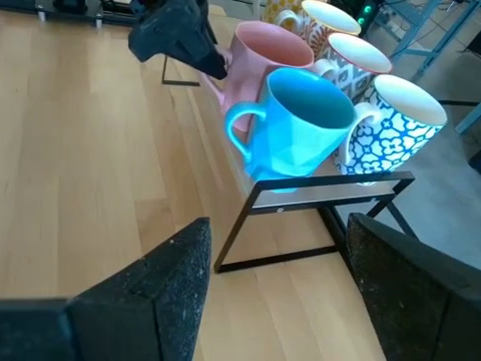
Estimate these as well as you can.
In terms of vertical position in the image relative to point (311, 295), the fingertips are further up.
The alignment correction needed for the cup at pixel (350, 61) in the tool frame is 10.5 centimeters to the right and 5.2 centimeters up.
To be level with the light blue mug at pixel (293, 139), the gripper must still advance 17.6 centimeters.
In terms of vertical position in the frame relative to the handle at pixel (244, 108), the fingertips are further down.
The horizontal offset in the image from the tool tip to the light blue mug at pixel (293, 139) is 3.3 centimeters to the right.
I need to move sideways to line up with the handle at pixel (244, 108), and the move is 0.9 centimeters to the left.
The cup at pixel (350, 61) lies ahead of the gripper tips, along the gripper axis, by 27.7 centimeters.
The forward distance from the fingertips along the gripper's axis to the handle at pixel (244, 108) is 18.4 centimeters.
